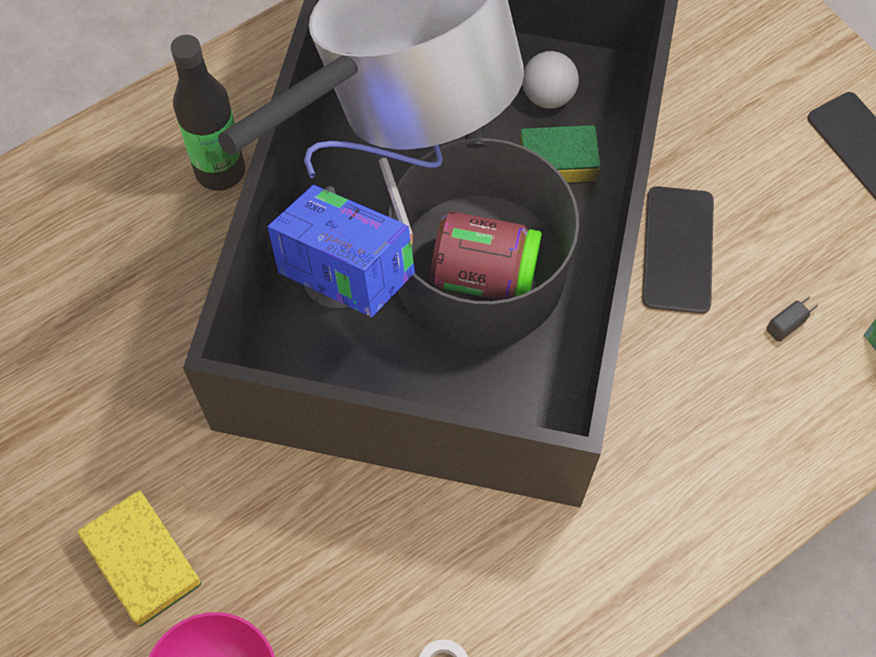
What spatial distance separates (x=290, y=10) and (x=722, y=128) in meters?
0.554

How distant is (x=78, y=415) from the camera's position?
134.6 cm

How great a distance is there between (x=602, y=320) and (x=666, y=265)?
12.3cm

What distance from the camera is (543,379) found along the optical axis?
4.474 ft

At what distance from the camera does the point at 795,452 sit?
1333 mm

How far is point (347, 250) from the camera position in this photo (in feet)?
3.984

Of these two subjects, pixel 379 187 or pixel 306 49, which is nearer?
pixel 306 49

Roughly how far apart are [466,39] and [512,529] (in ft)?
1.630

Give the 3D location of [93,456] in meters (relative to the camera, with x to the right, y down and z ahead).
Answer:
(-0.364, 0.136, 1.326)

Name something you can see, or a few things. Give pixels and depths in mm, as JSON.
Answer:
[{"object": "ball", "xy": [550, 79], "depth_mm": 1457}, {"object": "jar", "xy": [484, 256], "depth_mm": 1331}]

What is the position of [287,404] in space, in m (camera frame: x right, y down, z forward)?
(-0.146, 0.074, 1.215)

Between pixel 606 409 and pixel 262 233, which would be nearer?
pixel 606 409

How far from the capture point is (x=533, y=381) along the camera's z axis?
4.471 ft

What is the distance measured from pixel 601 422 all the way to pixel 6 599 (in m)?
0.623

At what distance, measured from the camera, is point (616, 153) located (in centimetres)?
148.6

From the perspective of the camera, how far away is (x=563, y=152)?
1445 millimetres

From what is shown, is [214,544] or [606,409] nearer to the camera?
[606,409]

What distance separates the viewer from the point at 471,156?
138.3 centimetres
